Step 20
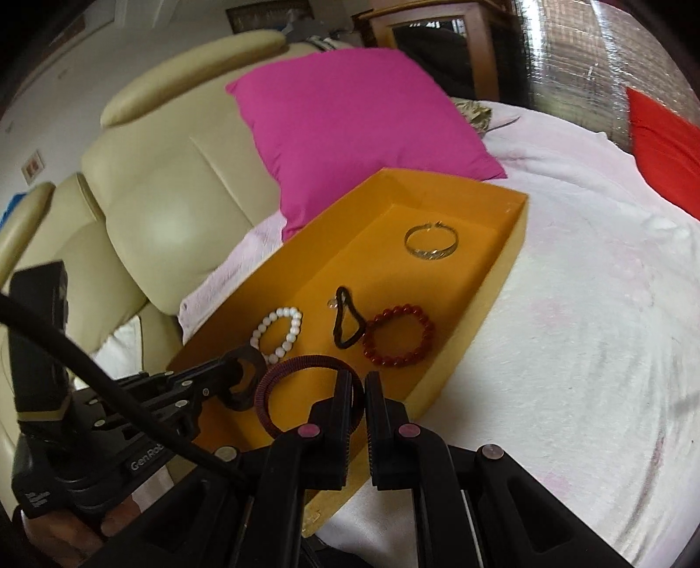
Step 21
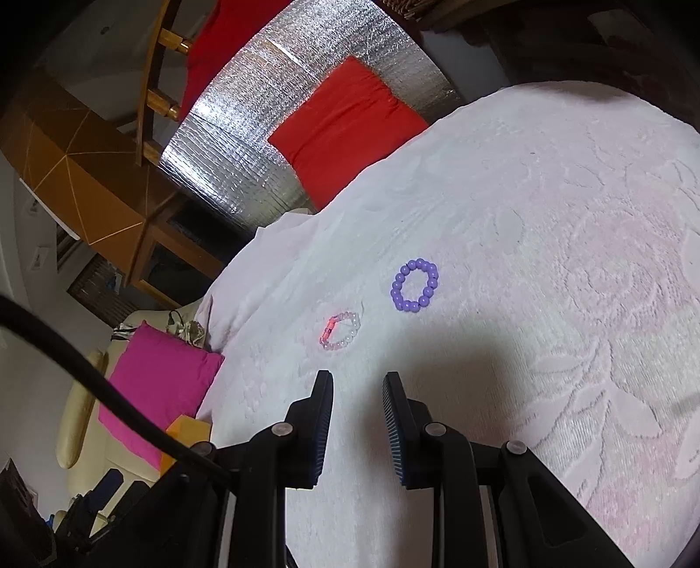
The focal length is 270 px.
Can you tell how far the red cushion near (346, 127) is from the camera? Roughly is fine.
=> 62 centimeters
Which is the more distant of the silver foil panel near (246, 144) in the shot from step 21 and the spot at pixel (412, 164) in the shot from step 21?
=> the silver foil panel near (246, 144) in the shot from step 21
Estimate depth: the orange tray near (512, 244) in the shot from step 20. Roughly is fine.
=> 20 centimeters
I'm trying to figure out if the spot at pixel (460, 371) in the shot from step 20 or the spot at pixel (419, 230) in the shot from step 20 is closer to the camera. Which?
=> the spot at pixel (460, 371) in the shot from step 20
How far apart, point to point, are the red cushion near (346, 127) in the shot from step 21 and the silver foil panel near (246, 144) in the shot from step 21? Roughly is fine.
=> 41 centimeters
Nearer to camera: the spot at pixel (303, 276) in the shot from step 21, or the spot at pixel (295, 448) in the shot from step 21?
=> the spot at pixel (295, 448) in the shot from step 21
